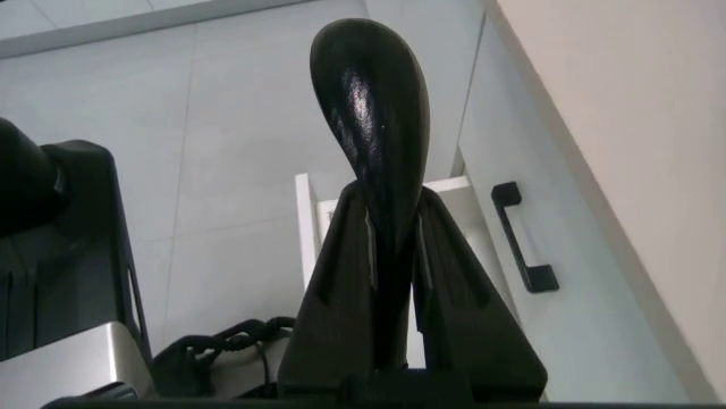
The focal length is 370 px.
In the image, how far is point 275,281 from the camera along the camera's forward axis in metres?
1.071

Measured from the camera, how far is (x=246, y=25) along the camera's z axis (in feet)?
5.354

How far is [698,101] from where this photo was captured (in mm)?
235

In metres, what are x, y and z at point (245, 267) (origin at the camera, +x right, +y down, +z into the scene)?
(-0.339, 0.196, 1.105)

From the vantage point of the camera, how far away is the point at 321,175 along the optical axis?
1.208 m

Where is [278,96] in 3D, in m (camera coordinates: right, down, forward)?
(-0.306, -0.398, 1.404)

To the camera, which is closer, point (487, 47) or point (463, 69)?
point (487, 47)

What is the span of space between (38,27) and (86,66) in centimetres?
20.0

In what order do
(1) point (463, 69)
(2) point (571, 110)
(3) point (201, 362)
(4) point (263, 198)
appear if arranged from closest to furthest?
(2) point (571, 110)
(1) point (463, 69)
(3) point (201, 362)
(4) point (263, 198)

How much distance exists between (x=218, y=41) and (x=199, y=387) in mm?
1420

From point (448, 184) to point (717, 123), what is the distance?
319 millimetres

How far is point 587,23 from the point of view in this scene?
0.276 meters

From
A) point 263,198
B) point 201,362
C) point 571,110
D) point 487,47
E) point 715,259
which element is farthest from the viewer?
point 263,198

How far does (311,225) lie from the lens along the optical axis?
0.493 metres

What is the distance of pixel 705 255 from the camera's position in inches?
7.35

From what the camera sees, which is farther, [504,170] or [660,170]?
[504,170]

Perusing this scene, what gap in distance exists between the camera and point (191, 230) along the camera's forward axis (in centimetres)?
119.8

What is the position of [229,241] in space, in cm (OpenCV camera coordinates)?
(-40.4, 12.4, 115.5)

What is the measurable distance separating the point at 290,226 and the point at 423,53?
0.703m

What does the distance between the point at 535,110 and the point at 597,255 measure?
0.354 ft

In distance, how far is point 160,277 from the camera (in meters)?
1.138

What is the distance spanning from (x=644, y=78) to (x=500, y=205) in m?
0.147

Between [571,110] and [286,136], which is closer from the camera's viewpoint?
[571,110]
